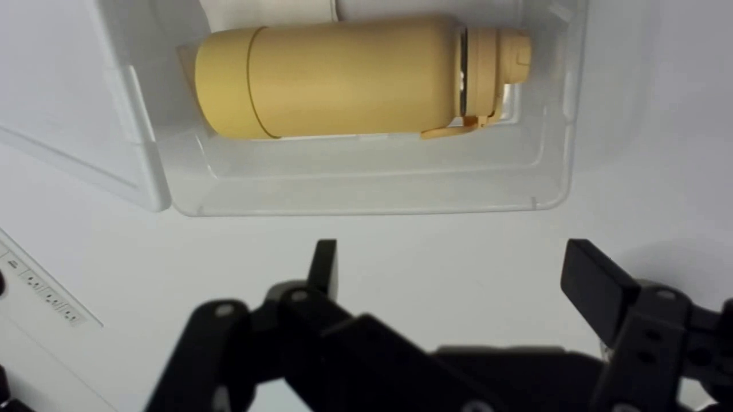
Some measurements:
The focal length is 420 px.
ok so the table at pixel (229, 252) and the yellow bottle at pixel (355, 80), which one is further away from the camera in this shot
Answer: table
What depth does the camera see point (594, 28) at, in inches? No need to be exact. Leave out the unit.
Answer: 13
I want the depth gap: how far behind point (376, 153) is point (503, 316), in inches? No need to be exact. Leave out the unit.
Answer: 3
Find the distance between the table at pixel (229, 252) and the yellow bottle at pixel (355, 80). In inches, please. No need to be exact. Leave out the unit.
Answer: 13
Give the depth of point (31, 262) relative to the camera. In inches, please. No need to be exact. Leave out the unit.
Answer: 25
